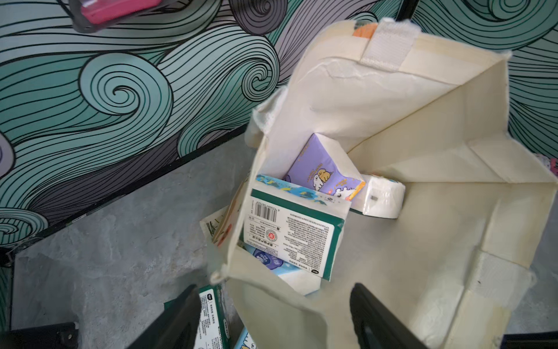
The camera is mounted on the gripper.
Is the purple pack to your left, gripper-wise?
No
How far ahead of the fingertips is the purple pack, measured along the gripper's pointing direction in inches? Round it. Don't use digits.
Five inches
